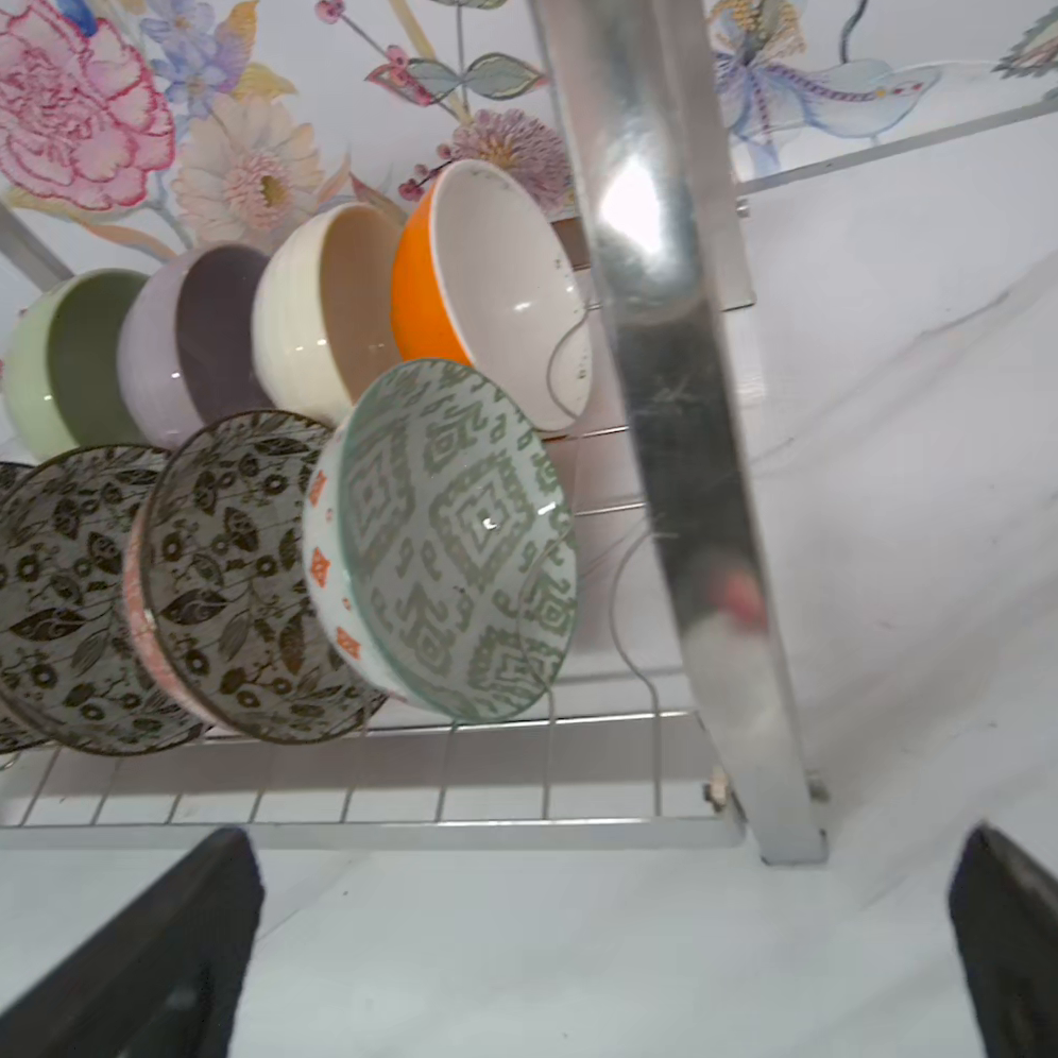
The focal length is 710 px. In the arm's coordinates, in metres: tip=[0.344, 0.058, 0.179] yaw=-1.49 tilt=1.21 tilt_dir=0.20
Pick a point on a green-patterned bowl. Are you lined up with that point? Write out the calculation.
Green-patterned bowl: at (458, 534)
Where the gripper would land if lowered straight down: (755, 1011)
Gap right in the image ≈ -0.090 m
Gap up in the image ≈ 0.146 m
Image right, in the arm's axes = (cos(yaw), sin(yaw)) = (cos(-1.49), sin(-1.49)) = (0.081, -0.997)
Image up, in the arm's axes = (-sin(yaw), cos(yaw)) = (0.997, 0.081)
Move = gap right * image right + gap up * image up = -0.090 * (0.081, -0.997) + 0.146 * (0.997, 0.081) = (0.138, 0.102) m
New position = tip + move = (0.344, 0.058) + (0.138, 0.102) = (0.482, 0.160) m
Distance to move = sqrt(0.138^2 + 0.102^2) = 0.172 m
Lined up (within 0.02 m)? 0.172 >= 0.02, so no
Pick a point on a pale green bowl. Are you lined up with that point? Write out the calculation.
Pale green bowl: at (62, 389)
Where the gripper would land if lowered straight down: (755, 1011)
Gap right in the image ≈ -0.270 m
Gap up in the image ≈ 0.219 m
Image right, in the arm's axes = (cos(yaw), sin(yaw)) = (cos(-1.49), sin(-1.49)) = (0.081, -0.997)
Image up, in the arm's axes = (-sin(yaw), cos(yaw)) = (0.997, 0.081)
Move = gap right * image right + gap up * image up = -0.270 * (0.081, -0.997) + 0.219 * (0.997, 0.081) = (0.196, 0.287) m
New position = tip + move = (0.344, 0.058) + (0.196, 0.287) = (0.540, 0.345) m
Distance to move = sqrt(0.196^2 + 0.287^2) = 0.348 m
Lined up (within 0.02 m)? 0.348 >= 0.02, so no
